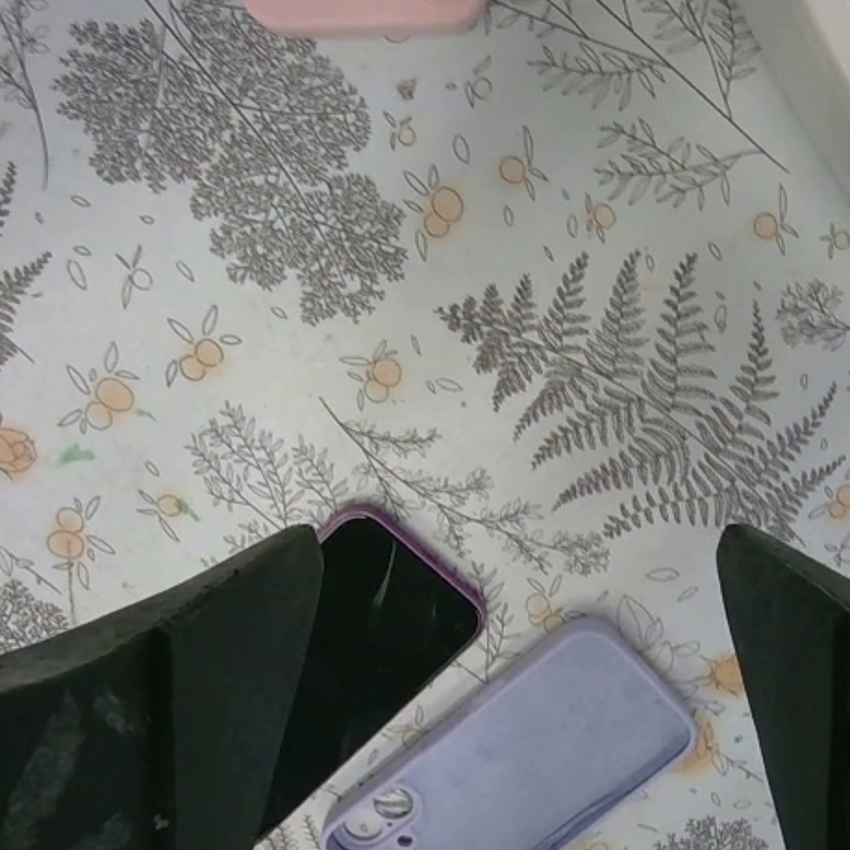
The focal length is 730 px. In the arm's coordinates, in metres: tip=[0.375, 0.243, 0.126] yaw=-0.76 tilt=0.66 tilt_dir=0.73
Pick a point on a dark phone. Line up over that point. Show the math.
Dark phone: at (393, 621)
Going straight down, the gripper lands at: (498, 438)
Gap right in the picture: about -0.041 m
Gap up in the picture: about -0.068 m
Picture right, in the arm's axes = (cos(yaw), sin(yaw)) = (cos(-0.76), sin(-0.76)) = (0.725, -0.689)
Picture up, in the arm's axes = (-sin(yaw), cos(yaw)) = (0.689, 0.725)
Move = gap right * picture right + gap up * picture up = -0.041 * (0.725, -0.689) + (-0.068) * (0.689, 0.725) = (-0.077, -0.021) m
Goal = tip + move = (0.375, 0.243) + (-0.077, -0.021) = (0.298, 0.222) m
Length of the move = sqrt((-0.077)^2 + (-0.021)^2) = 0.080 m
Lined up before the move (within 0.02 m)? 0.080 >= 0.02, so no
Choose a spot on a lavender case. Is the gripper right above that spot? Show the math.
Lavender case: at (578, 723)
Going straight down, the gripper lands at: (498, 438)
Gap right in the picture: about 0.030 m
Gap up in the picture: about -0.117 m
Picture right, in the arm's axes = (cos(yaw), sin(yaw)) = (cos(-0.76), sin(-0.76)) = (0.725, -0.689)
Picture up, in the arm's axes = (-sin(yaw), cos(yaw)) = (0.689, 0.725)
Move = gap right * picture right + gap up * picture up = 0.030 * (0.725, -0.689) + (-0.117) * (0.689, 0.725) = (-0.059, -0.105) m
Goal = tip + move = (0.375, 0.243) + (-0.059, -0.105) = (0.316, 0.138) m
Length of the move = sqrt((-0.059)^2 + (-0.105)^2) = 0.120 m
Lined up (within 0.02 m)? 0.120 >= 0.02, so no
